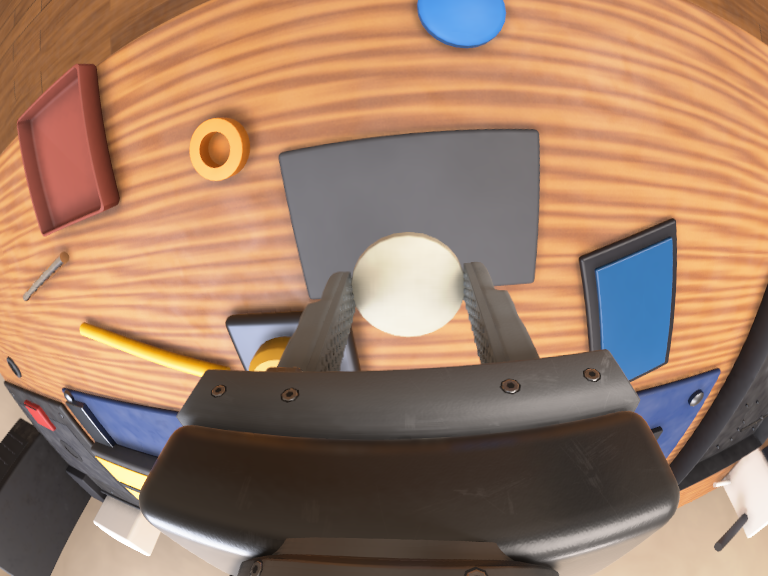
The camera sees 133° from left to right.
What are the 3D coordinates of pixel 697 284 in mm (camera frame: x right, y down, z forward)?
(360, -4, 258)

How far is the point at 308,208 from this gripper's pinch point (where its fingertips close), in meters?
0.126

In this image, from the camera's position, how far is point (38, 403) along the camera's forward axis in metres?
0.502

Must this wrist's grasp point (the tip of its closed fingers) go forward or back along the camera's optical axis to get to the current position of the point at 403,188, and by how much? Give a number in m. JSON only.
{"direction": "forward", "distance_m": 0.073}

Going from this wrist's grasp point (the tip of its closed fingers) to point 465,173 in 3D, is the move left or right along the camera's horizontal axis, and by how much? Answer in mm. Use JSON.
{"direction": "right", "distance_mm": 48}

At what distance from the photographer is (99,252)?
0.946ft

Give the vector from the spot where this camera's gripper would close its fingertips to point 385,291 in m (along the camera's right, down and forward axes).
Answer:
(-0.011, 0.003, -0.005)

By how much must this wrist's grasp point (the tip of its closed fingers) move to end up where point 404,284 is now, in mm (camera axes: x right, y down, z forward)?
(-2, 0, -8)

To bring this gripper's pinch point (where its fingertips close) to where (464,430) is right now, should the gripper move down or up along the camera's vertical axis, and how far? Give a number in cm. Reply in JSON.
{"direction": "down", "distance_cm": 3.0}

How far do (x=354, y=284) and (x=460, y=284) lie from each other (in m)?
0.051

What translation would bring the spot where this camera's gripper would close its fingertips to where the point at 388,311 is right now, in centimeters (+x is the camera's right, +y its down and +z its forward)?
(-1.0, 1.3, 0.0)

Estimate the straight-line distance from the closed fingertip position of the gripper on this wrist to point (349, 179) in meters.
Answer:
0.114

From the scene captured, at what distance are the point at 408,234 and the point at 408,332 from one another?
5.2 cm

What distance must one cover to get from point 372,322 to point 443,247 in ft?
0.175

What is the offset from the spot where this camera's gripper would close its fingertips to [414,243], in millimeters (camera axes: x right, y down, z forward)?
(2, -18, -17)

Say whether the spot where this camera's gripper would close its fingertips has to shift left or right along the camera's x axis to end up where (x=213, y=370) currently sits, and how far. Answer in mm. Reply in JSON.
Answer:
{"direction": "left", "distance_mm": 60}

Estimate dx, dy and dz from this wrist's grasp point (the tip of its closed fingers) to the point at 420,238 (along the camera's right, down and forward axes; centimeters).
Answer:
(0.4, -2.1, -1.7)

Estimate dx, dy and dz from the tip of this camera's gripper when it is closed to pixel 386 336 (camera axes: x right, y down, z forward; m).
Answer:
(-0.010, 0.048, 0.147)

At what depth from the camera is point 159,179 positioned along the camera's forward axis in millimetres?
247

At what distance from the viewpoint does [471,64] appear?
0.195m
